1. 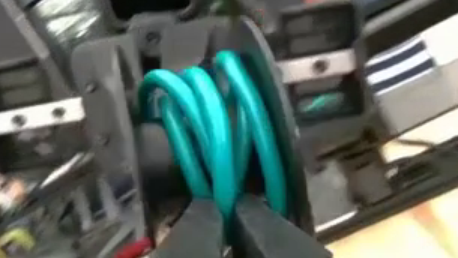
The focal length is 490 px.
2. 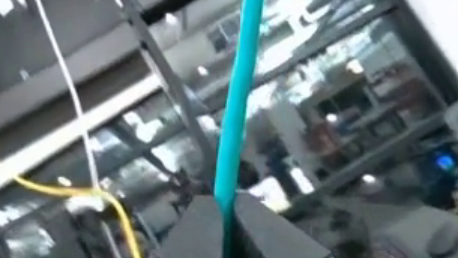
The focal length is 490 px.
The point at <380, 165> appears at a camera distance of 364.9 centimetres.
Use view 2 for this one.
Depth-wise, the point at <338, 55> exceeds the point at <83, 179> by 51.1 centimetres.
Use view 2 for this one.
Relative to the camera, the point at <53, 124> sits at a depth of 323.9 centimetres.
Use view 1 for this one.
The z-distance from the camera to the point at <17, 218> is 198.2 centimetres.
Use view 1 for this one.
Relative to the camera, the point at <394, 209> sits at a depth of 57.0 centimetres.
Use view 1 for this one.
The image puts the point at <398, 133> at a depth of 70.9 centimetres.
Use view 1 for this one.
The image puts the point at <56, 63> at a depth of 22.9 centimetres.
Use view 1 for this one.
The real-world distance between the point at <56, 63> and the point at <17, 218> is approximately 198.1 centimetres.
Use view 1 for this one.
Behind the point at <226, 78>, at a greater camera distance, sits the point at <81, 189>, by 276.8 centimetres.
